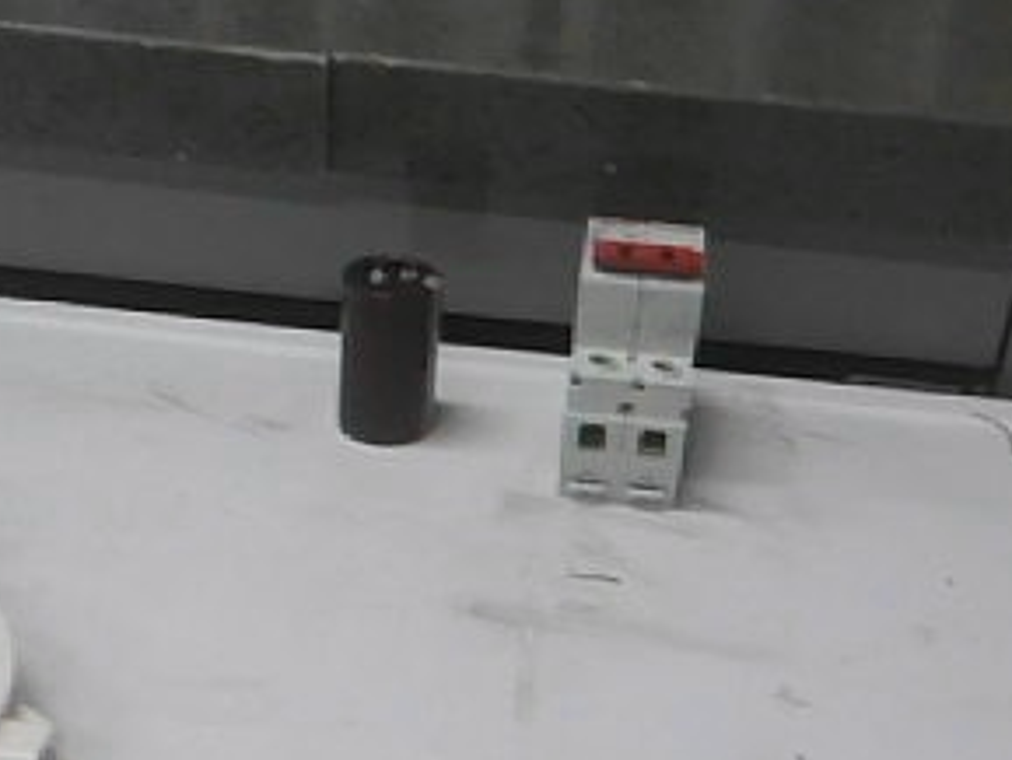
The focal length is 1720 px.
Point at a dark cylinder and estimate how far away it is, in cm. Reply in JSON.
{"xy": [390, 292], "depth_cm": 49.9}
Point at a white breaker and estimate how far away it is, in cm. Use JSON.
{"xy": [625, 432], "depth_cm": 48.8}
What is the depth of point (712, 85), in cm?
53.9
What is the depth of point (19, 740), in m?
0.374
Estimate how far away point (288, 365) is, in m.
0.564
